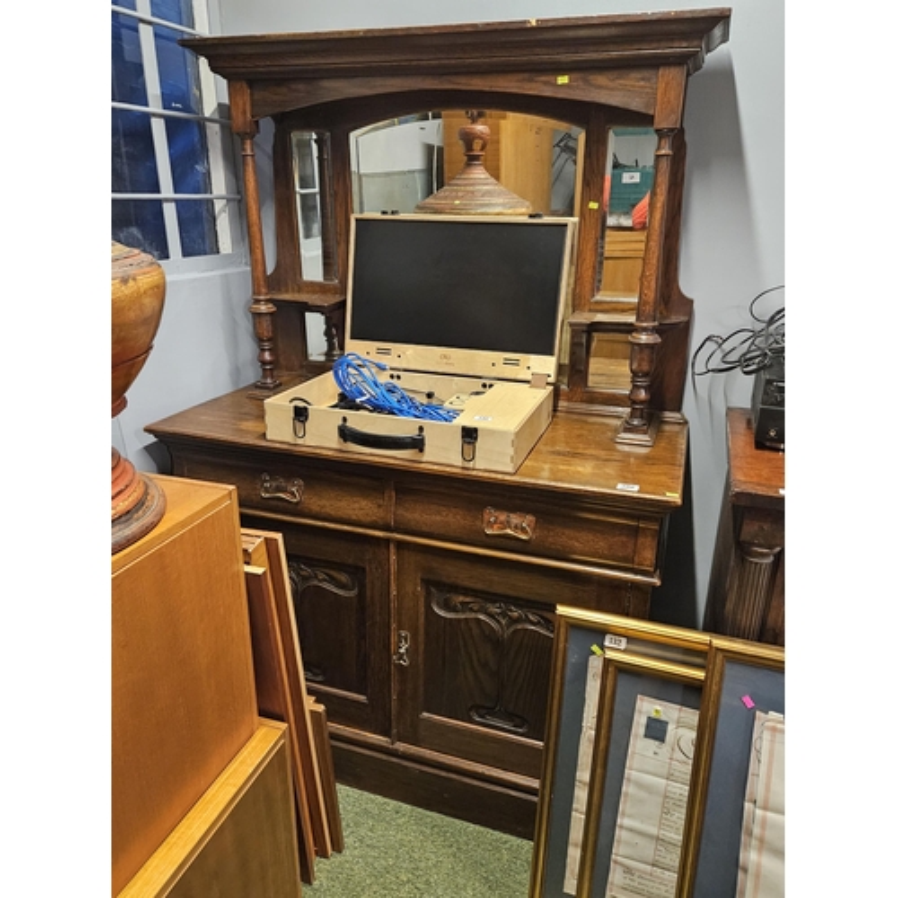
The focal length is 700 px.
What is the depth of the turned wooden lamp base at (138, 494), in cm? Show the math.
Edge pixels: (114, 446), (114, 555)
Actual size ≈ 11.1 cm
Size in pixels = 555 − 446 = 109 px
Depth = focal length × actual size ÷ size in pixels = 700 × 11.1 ÷ 109 = 71.3 cm
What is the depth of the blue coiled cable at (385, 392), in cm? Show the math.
Edge pixels: (332, 368), (459, 416)
Actual size ≈ 28.3 cm
Size in pixels = √((459 − 332)² + (416 − 368)²) = 136 px
Depth = focal length × actual size ÷ size in pixels = 700 × 28.3 ÷ 136 = 145.7 cm
